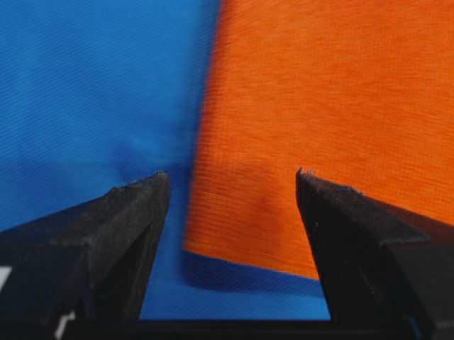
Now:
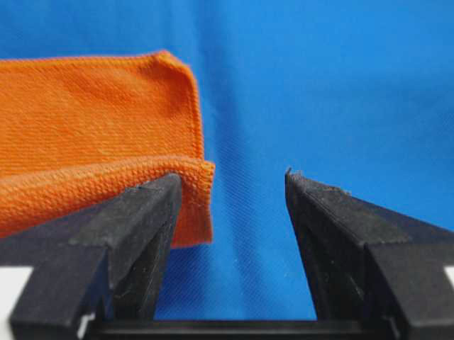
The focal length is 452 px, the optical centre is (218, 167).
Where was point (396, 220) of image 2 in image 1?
on the gripper
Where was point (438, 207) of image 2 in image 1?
out of view
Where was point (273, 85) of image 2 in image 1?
out of view
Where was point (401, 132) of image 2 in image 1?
out of view
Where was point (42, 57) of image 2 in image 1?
out of view
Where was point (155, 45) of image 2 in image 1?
out of view
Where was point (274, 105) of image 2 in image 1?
out of view
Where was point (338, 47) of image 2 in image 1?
out of view
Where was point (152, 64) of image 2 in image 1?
out of view
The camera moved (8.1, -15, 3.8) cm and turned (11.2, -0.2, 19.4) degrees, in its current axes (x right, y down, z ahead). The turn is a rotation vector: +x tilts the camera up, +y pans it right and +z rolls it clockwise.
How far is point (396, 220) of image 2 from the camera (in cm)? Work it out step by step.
Same point in image 1: it moves with the camera, so can't triangulate
Depth by eye ≈ 9.8 cm
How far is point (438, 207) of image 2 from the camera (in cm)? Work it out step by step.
Same point in image 1: out of view, so can't triangulate
Depth by eye ≈ 22.6 cm
